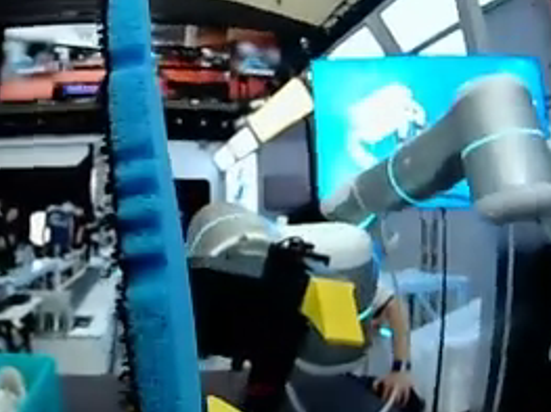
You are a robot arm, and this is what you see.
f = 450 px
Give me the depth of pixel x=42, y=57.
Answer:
About 5.70 m.
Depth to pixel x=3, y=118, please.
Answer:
5.57 m, roughly.
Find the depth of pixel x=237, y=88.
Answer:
It's 6.68 m away.
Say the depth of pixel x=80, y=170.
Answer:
Somewhere near 5.81 m.
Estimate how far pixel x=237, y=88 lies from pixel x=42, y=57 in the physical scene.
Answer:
Looks like 3.03 m.
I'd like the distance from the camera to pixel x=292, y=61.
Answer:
Roughly 6.78 m from the viewpoint.
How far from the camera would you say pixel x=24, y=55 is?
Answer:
Somewhere near 5.59 m.
